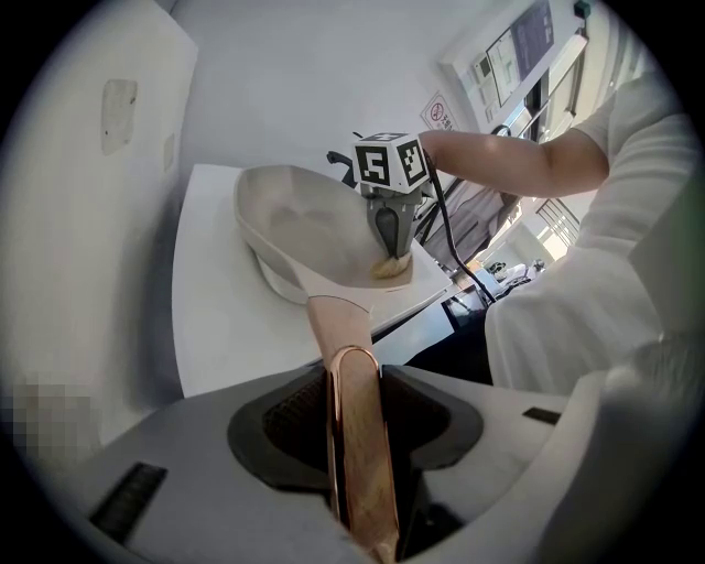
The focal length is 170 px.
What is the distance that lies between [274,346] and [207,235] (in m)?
0.162

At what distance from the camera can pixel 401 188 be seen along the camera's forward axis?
0.195m

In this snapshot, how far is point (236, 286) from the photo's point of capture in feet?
0.505

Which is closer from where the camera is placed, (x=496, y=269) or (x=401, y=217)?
(x=401, y=217)

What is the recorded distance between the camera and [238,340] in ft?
0.414

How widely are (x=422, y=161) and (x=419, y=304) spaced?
0.866 ft

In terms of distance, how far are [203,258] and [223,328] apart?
0.088m

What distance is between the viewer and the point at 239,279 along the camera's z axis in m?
0.161

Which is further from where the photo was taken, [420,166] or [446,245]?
[446,245]

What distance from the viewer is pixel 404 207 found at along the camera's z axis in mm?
240

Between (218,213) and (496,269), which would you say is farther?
(496,269)

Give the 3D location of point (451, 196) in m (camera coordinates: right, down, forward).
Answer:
(0.597, -0.529, 0.854)

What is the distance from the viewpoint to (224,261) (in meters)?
0.160

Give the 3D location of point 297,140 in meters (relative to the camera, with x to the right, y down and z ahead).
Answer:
(-0.131, -0.347, 0.317)

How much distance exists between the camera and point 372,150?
0.176 m

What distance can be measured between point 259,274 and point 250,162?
1.070ft

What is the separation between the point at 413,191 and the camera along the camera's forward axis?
212 mm

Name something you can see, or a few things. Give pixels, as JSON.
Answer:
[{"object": "copper-coloured pan handle", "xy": [343, 332]}]
